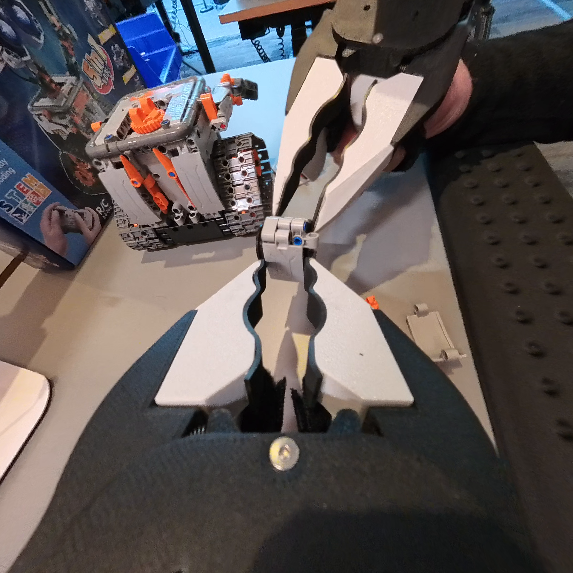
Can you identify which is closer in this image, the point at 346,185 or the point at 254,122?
the point at 346,185

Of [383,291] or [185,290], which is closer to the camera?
[383,291]

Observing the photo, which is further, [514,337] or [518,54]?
[518,54]

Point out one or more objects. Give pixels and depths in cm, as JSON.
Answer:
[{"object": "black studded mat", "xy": [511, 279], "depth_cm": 17.2}, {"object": "small grey brick assembly", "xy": [283, 245], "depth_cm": 14.1}]

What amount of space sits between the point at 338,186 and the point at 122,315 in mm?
236

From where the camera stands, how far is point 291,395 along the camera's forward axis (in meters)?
0.178

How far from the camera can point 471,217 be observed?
205 millimetres

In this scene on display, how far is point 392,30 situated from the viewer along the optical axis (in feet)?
0.453

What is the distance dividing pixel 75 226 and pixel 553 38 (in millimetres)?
485

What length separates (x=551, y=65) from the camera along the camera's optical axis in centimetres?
19.1

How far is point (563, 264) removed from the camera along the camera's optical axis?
17.0cm

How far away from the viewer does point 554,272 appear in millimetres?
168

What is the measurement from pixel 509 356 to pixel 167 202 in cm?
29.5

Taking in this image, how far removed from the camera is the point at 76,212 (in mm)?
285

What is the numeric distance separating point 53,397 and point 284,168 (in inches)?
10.65

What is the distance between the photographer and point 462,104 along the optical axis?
0.602ft

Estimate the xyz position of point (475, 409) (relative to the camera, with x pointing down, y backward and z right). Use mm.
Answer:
(79, -154, 121)

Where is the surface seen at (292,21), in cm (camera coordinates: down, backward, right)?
(-130.3, -118.4, 2.7)
